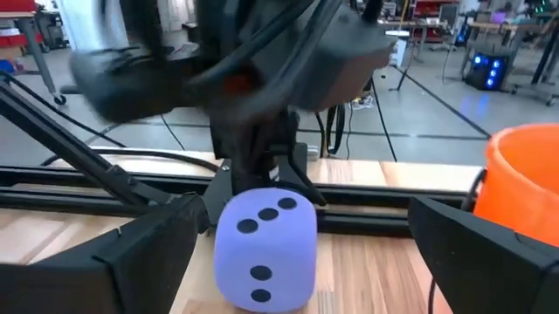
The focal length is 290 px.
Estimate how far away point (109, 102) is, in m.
0.11
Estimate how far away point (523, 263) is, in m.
0.06
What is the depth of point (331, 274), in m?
0.28
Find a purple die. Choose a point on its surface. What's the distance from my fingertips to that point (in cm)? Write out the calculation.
Where the fingertips would meet: at (307, 206), depth ≈ 10.9 cm
Purple die: at (265, 254), depth ≈ 21.1 cm
Ahead = object depth - fingertip depth = 21.1 - 10.9 = 10.2 cm
Right of the fingertips ≈ -2.1 cm
Down from the fingertips ≈ 5.3 cm
Distance = √(ahead² + right² + down²) = √(10.2² + (-2.1)² + 5.3²) = 11.7 cm
